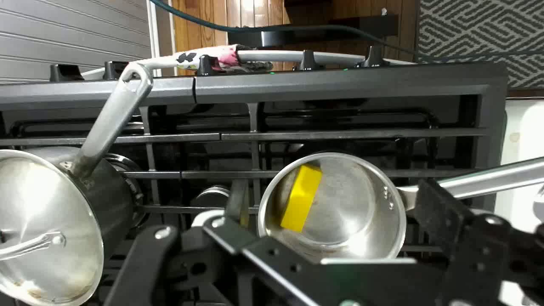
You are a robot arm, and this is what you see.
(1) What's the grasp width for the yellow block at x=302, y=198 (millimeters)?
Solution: I'd estimate 30 millimeters.
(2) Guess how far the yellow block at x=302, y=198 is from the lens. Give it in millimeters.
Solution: The camera is 379 millimeters from the yellow block at x=302, y=198.
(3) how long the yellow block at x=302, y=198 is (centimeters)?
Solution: About 8.5 centimeters.
